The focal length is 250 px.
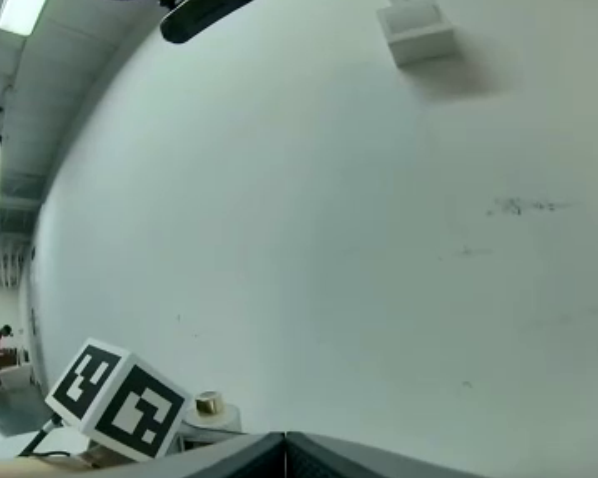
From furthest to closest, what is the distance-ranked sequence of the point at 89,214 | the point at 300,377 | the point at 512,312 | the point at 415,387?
1. the point at 89,214
2. the point at 300,377
3. the point at 415,387
4. the point at 512,312

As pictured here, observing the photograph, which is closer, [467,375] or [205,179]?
[467,375]

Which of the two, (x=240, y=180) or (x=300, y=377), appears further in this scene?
(x=240, y=180)

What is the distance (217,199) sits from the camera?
1.529 ft

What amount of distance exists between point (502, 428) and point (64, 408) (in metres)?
0.417

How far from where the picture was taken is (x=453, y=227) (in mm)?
266

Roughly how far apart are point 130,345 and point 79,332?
24.68 inches

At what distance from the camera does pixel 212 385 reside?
0.398 meters

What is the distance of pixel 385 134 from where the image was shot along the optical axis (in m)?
0.326

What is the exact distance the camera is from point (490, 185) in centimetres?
25.5

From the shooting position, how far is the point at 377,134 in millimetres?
332

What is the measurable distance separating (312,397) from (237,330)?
0.166 meters

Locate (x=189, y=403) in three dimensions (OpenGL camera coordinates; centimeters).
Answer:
(-8.8, -12.7, -15.9)

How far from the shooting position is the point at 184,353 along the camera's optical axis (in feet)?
1.481

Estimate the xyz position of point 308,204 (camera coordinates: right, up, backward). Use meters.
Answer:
(0.014, 0.049, -0.364)

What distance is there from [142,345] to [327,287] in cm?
54.0

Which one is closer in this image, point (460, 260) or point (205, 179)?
point (460, 260)

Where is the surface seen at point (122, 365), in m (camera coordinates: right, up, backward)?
(-0.121, -0.080, -0.132)

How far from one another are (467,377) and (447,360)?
1.17 inches

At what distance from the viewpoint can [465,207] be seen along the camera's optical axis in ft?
0.866

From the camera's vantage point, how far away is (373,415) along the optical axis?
259 mm

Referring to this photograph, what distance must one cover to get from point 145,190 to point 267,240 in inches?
18.05

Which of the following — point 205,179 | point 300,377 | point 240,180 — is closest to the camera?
point 300,377
